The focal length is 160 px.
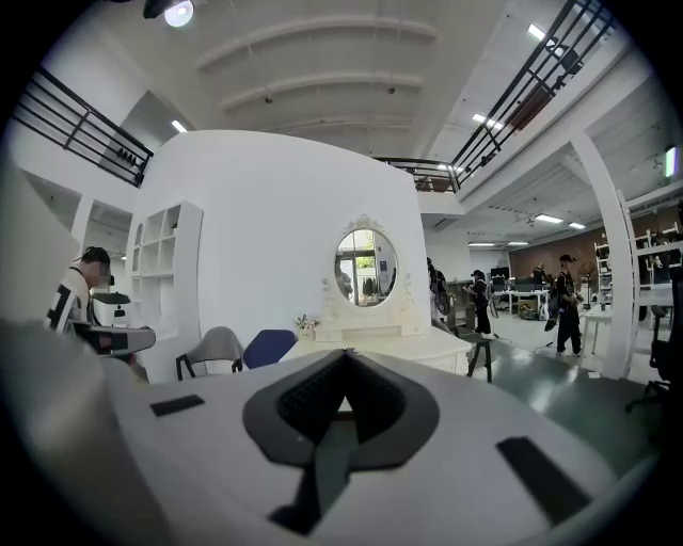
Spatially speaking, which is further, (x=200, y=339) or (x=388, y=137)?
(x=388, y=137)

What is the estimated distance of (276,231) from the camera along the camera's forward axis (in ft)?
3.902

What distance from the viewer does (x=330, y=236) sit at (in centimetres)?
118.1

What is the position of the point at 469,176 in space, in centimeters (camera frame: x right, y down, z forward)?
(279.1, -212.6, 274.8)

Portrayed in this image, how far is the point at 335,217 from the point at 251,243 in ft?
2.321

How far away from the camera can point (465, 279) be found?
13.064ft

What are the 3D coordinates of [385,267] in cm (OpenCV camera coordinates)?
(31.1, -3.4, 116.6)

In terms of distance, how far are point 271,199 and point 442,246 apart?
4.388m

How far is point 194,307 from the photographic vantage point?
1.132 metres

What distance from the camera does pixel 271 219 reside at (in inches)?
47.17

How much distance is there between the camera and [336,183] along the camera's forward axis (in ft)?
3.992

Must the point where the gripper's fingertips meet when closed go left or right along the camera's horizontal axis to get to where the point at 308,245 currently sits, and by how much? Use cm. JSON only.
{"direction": "left", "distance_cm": 25.1}

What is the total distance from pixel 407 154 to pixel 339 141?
2.168 metres

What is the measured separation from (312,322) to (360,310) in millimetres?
336

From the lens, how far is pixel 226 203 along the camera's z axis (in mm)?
1220

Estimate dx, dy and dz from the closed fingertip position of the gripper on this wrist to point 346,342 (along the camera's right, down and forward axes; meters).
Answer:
(0.023, 0.384, 0.836)

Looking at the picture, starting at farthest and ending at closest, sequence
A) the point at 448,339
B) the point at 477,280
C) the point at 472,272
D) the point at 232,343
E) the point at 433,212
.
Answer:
the point at 472,272 > the point at 477,280 > the point at 433,212 > the point at 232,343 > the point at 448,339

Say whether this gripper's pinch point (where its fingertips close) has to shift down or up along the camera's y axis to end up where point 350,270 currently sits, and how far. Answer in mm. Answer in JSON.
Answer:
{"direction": "up", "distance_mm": 63}

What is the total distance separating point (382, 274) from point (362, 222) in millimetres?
409

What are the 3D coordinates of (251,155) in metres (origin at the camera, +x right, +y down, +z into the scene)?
(-0.908, -1.149, 1.257)

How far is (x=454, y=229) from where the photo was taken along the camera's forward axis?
161.51 inches

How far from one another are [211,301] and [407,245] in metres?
1.688

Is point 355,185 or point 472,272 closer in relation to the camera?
point 355,185

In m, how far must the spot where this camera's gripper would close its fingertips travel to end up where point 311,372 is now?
0.032

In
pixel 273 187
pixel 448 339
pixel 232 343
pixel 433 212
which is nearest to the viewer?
pixel 448 339

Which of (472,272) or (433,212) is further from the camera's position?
(472,272)

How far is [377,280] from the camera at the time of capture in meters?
1.159
